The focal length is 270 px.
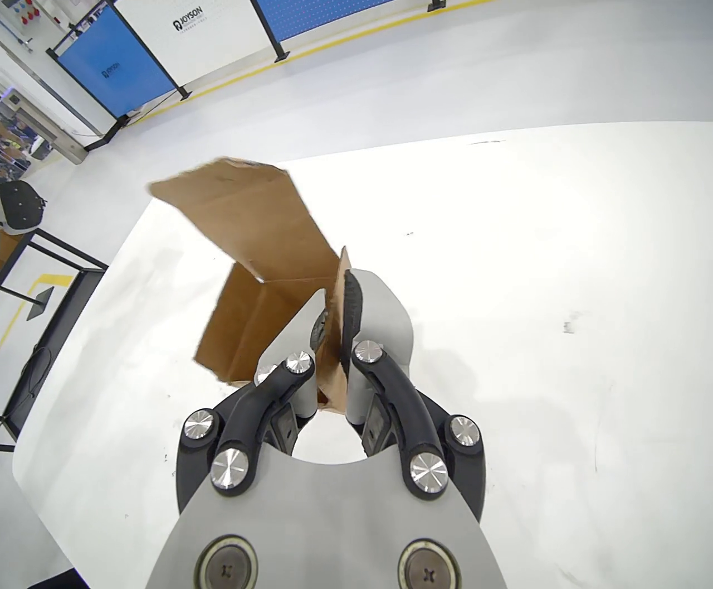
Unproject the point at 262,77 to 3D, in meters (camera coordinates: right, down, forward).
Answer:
(-0.677, -1.877, 2.334)

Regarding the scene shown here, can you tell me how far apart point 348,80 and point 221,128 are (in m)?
1.071

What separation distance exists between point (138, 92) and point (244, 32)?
1528mm

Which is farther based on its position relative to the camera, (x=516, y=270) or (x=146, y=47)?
(x=146, y=47)

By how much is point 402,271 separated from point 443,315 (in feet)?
0.204

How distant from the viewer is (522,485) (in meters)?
0.164

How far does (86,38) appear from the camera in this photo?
7.624ft

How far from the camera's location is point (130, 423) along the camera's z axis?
319 mm

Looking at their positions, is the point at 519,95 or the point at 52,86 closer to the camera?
the point at 519,95

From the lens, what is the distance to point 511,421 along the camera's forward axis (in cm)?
18.3

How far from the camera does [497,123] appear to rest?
45.52 inches

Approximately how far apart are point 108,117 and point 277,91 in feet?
8.319

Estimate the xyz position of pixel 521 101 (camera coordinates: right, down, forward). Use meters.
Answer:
(0.869, -0.870, 1.168)

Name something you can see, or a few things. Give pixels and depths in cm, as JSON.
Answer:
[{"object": "carton", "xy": [260, 240], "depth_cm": 14.5}]

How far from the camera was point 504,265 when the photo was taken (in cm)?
23.5

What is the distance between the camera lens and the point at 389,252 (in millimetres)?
289

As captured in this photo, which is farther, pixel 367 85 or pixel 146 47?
pixel 146 47

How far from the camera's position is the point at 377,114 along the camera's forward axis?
4.854 ft
